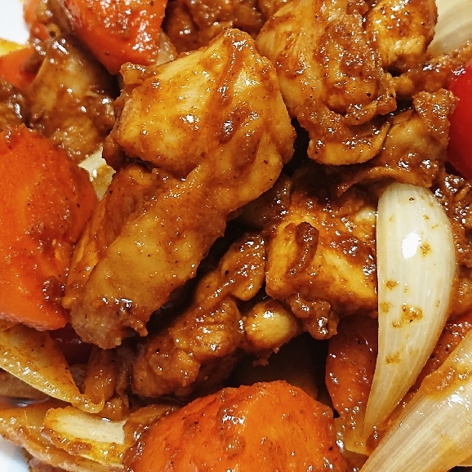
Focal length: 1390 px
Q: Actual length of the browned chicken chunk at x=177, y=181, please. In centimeters, please. No need to be exact.
A: ~6 centimetres
